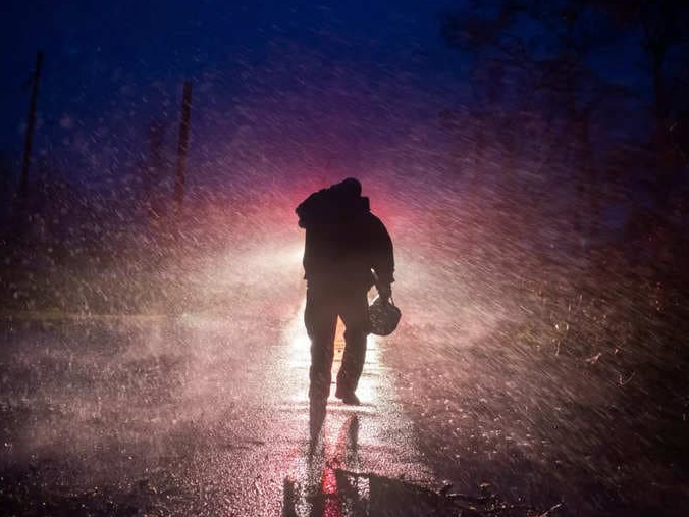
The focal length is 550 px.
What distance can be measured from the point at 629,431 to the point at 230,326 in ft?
25.5

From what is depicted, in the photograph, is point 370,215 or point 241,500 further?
point 370,215

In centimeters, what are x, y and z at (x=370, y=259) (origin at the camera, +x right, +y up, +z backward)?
(21, -1, -455)

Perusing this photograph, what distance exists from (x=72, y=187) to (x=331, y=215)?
4703 cm

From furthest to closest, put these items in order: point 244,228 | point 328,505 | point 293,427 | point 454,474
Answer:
point 244,228 → point 293,427 → point 454,474 → point 328,505

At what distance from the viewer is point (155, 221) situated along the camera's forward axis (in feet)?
128

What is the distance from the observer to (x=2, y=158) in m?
48.4

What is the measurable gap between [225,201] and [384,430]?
42.0 meters

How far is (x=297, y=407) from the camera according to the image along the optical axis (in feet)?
15.8

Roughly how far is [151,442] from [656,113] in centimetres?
1671

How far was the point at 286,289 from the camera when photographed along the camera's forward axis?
24992mm

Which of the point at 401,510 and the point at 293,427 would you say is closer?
the point at 401,510

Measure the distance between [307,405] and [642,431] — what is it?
2.77m

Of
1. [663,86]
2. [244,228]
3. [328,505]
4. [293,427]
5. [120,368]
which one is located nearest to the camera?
[328,505]

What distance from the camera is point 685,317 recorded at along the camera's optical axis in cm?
675

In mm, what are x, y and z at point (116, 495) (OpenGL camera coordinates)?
(-1181, -1225, -2872)

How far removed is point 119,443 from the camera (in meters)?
3.67

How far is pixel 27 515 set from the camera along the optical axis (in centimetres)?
265

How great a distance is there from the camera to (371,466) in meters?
3.41

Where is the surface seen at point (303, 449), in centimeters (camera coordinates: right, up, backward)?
(-27, -126, -366)

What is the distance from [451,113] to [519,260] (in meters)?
9.22

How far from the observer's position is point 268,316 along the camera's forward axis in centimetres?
1324
